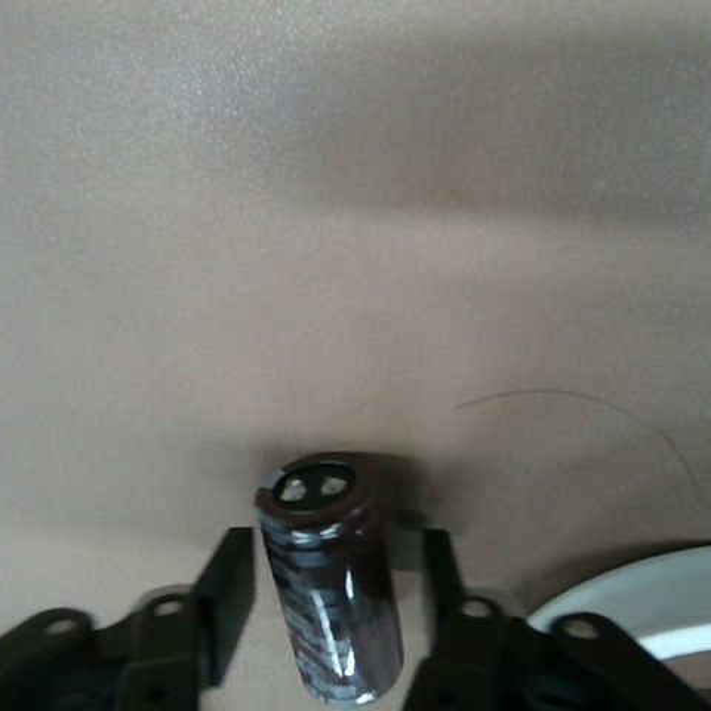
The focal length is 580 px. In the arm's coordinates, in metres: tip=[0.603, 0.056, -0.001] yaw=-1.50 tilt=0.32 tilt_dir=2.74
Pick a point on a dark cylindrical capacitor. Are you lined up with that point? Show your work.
Dark cylindrical capacitor: pixel (329, 585)
Going straight down, the gripper lands at: (336, 578)
Gap right in the image ≈ 0.004 m
Gap up in the image ≈ 0.019 m
Image right, in the arm's axes = (cos(yaw), sin(yaw)) = (cos(-1.50), sin(-1.50)) = (0.071, -0.997)
Image up, in the arm's axes = (-sin(yaw), cos(yaw)) = (0.997, 0.071)
Move = gap right · image right + gap up · image up = 0.004 · (0.071, -0.997) + 0.019 · (0.997, 0.071) = (0.019, -0.003) m
New position = tip + move = (0.603, 0.056) + (0.019, -0.003) = (0.622, 0.053) m
Length of the move = √(0.019² + (-0.003)²) = 0.019 m
Lined up (within 0.02 m)? 0.019 < 0.02, so yes
